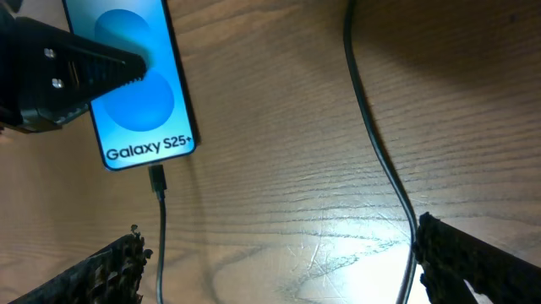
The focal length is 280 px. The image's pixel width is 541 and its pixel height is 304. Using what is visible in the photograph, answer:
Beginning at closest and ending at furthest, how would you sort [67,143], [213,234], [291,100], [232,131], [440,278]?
[440,278] → [291,100] → [232,131] → [213,234] → [67,143]

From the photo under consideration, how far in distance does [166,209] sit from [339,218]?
0.177 meters

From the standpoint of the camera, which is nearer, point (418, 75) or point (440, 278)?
point (440, 278)

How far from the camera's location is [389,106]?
0.183 meters

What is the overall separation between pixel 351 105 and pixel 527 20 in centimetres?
10.2

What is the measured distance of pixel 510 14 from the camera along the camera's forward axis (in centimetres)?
15.1

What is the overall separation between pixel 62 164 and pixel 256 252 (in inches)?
11.11

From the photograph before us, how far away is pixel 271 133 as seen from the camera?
0.222 meters

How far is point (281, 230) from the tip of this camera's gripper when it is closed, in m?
0.142

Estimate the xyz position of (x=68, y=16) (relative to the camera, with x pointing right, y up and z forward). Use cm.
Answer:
(-16.2, 11.0, 22.1)

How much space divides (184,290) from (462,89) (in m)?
0.309

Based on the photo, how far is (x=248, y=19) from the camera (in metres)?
0.214

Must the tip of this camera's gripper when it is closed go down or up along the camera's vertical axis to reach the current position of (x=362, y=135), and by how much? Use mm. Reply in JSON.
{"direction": "up", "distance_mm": 46}

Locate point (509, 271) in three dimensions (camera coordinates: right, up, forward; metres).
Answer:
(0.053, -0.027, 0.060)

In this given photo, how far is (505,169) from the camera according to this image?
16.3cm

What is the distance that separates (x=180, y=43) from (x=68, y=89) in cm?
9.8

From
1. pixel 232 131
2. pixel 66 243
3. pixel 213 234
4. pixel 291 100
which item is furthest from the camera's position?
pixel 66 243

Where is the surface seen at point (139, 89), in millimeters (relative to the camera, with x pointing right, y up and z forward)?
(-110, 52, 233)

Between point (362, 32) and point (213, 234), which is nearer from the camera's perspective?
point (362, 32)

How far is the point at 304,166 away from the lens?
0.704ft

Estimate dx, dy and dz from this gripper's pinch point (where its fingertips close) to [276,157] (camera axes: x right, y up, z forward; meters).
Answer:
(0.007, 0.029, 0.129)

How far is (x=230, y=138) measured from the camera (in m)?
0.239

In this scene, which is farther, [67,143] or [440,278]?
[67,143]

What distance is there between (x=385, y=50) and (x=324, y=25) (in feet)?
0.148

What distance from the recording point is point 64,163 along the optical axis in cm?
34.6

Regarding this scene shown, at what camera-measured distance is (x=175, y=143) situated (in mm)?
245

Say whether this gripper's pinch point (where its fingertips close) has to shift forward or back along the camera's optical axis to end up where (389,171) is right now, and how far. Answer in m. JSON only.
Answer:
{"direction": "forward", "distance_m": 0.095}
